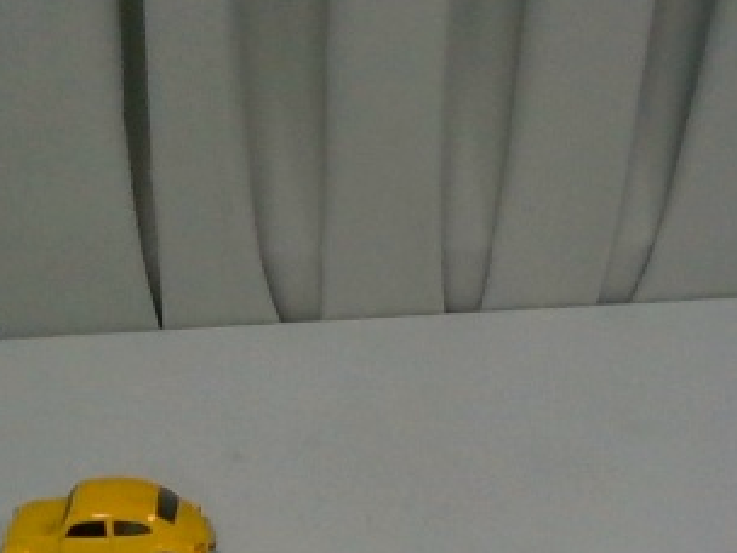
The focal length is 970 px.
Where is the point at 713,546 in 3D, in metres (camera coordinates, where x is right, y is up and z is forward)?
(0.186, -0.146, 0.519)

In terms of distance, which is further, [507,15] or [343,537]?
[507,15]

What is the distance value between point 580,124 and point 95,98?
12.24 inches

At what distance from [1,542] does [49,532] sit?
6.9 cm

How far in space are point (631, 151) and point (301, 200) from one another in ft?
0.75

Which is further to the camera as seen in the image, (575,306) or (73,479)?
(575,306)

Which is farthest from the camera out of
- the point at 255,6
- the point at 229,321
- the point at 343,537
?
the point at 229,321

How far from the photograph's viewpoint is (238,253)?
66.0 cm

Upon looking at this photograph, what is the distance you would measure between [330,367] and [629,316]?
0.845 ft

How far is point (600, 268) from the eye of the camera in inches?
27.76

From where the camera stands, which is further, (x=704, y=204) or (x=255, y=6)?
(x=704, y=204)

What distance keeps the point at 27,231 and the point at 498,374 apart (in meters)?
0.34

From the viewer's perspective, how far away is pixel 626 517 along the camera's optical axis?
21.33 inches

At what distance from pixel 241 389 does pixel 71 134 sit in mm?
205

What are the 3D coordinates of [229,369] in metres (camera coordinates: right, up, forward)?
(-0.102, -0.068, 0.696)

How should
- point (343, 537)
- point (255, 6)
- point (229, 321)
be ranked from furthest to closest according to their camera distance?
1. point (229, 321)
2. point (255, 6)
3. point (343, 537)

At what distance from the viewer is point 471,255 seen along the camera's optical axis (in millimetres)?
703

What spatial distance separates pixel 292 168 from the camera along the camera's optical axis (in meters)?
0.65

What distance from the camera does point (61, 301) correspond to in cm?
66.0

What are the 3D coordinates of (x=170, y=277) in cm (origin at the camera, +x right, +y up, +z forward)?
(-13.6, -0.1, 66.1)

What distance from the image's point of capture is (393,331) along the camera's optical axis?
0.75m

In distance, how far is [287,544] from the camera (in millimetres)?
507

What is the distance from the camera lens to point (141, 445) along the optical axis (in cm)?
60.4
